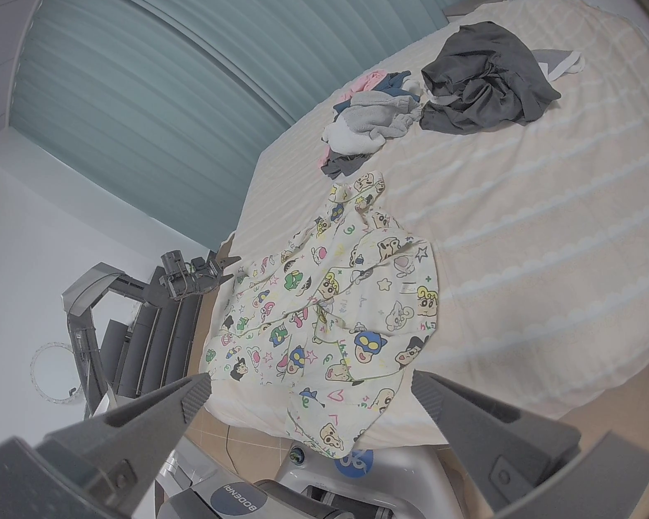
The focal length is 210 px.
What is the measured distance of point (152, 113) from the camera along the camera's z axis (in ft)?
3.583

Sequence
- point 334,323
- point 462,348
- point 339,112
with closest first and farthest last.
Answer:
point 462,348, point 334,323, point 339,112

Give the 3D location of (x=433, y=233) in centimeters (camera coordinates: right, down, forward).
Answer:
(17.3, -4.2, 32.2)

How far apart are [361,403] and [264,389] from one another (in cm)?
21.2

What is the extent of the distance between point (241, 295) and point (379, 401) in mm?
460

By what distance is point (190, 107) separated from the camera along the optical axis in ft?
3.820

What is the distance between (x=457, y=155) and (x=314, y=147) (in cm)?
56.6

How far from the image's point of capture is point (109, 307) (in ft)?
4.051

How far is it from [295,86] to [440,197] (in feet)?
4.596

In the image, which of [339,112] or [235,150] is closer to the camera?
[339,112]

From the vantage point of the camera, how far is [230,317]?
549 millimetres

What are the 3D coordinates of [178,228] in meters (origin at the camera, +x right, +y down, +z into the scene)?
(-1.566, -0.355, 1.996)

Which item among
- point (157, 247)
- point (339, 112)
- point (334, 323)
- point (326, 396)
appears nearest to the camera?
point (326, 396)

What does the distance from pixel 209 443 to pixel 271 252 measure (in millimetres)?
1349

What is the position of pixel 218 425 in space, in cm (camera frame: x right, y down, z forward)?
(-62.4, 100.5, 98.4)

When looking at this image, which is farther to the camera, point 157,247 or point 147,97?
point 157,247

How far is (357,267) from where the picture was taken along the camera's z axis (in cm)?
36.8

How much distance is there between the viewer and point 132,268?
4.845 ft

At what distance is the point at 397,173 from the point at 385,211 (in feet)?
0.354

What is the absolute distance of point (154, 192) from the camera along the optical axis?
1607 mm

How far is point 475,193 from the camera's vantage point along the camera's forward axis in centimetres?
30.1

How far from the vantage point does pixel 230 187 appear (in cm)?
178.9
